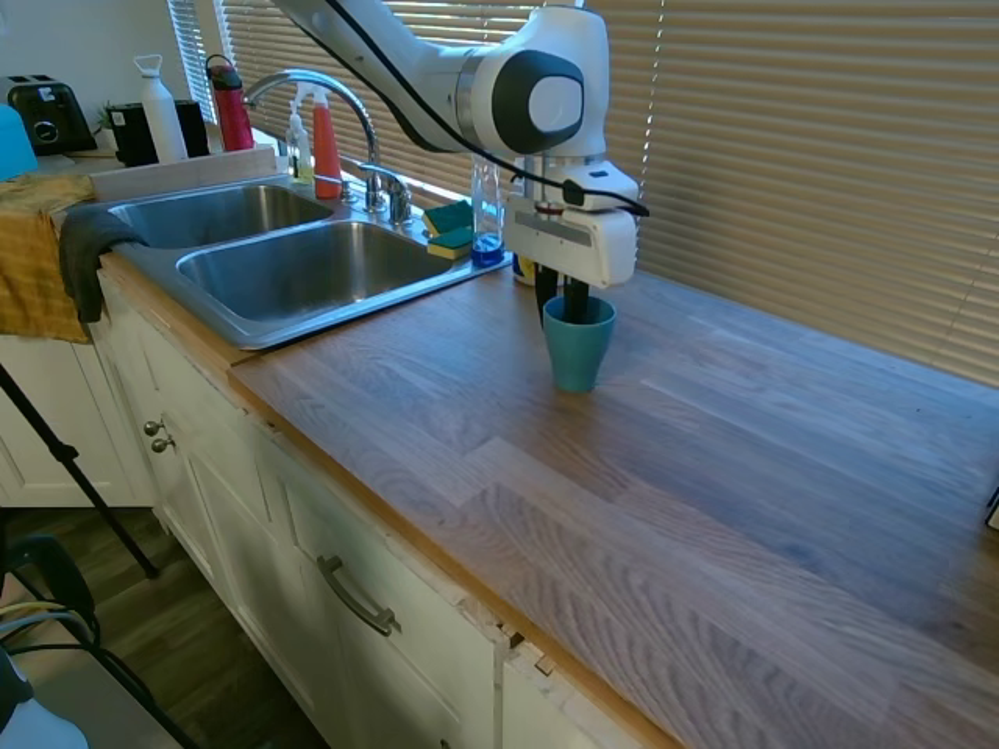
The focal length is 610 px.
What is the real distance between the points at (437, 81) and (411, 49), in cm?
4.4
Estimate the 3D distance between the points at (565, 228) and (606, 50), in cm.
16.9
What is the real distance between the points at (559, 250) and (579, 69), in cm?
18.1
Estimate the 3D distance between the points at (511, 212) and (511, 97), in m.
0.221
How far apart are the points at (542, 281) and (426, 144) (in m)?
0.202
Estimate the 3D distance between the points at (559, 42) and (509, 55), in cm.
6.4
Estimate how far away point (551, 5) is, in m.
0.550
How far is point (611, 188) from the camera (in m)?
0.582
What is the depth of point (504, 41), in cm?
52.5
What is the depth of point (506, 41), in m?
0.524
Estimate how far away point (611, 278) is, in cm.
60.3
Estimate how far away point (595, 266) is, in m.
0.615
